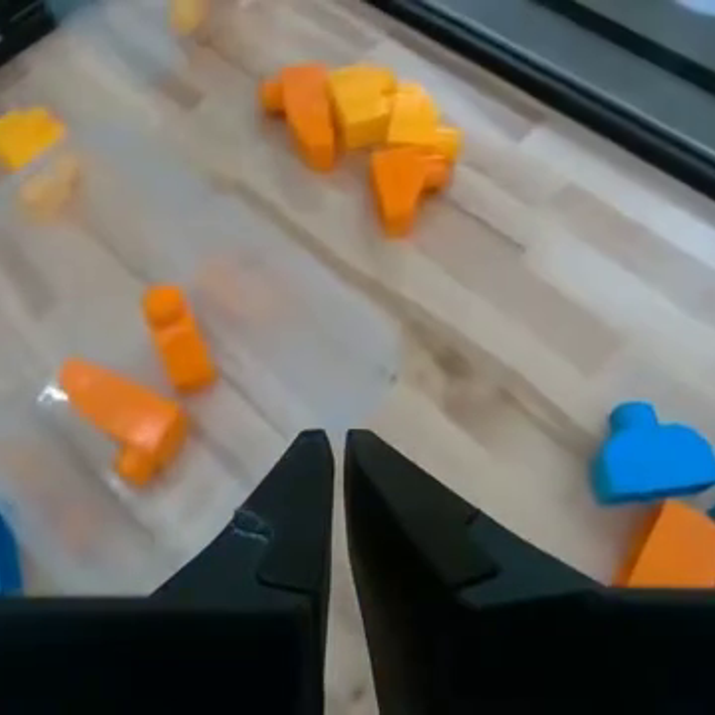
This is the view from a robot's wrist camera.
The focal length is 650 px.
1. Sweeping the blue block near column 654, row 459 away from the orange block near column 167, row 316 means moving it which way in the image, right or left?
right
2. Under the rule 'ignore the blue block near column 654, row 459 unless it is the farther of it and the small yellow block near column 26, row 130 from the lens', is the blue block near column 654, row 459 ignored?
yes
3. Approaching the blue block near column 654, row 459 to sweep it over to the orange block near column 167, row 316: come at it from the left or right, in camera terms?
right
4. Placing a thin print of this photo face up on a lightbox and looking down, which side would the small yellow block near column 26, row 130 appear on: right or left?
left
